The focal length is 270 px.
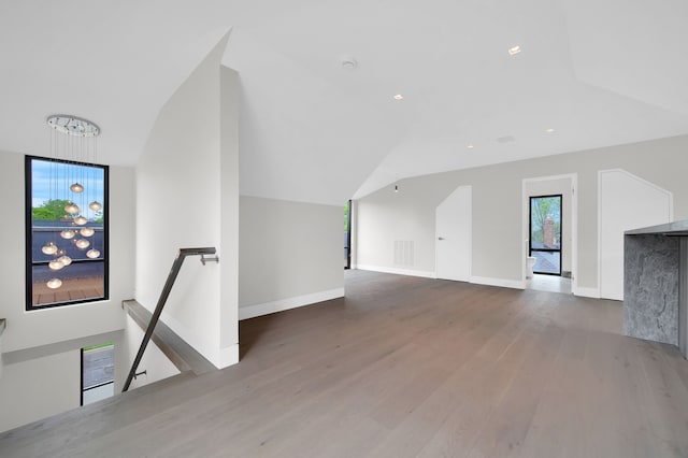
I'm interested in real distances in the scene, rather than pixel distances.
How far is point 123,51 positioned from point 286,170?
6.12ft

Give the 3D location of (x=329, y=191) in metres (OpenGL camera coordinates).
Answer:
(-0.23, 0.60, -4.28)

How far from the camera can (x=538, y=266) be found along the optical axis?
27.4ft

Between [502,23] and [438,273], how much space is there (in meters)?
5.36

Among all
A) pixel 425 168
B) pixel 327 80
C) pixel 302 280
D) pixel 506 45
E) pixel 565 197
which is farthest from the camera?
pixel 565 197

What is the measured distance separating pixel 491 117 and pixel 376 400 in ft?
12.1

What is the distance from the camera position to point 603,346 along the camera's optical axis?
260cm

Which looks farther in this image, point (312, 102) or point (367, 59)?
point (312, 102)

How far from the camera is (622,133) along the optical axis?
13.1ft

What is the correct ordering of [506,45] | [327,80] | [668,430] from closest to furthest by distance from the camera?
[668,430] → [506,45] → [327,80]

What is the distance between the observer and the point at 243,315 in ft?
11.3

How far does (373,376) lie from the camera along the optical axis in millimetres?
2031

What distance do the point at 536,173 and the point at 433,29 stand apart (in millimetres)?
4445

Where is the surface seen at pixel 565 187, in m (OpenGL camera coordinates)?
(6.33, 1.18, -7.57)

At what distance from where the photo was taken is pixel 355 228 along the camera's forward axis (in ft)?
27.3

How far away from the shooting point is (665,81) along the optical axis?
249 cm

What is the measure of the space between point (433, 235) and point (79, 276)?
696 cm

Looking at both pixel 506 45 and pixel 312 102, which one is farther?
pixel 312 102

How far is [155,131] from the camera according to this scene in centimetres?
354

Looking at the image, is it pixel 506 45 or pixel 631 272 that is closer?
pixel 506 45

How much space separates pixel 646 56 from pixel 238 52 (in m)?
3.44

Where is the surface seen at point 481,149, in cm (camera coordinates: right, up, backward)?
(254, 146, -491)

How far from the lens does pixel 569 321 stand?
336 cm
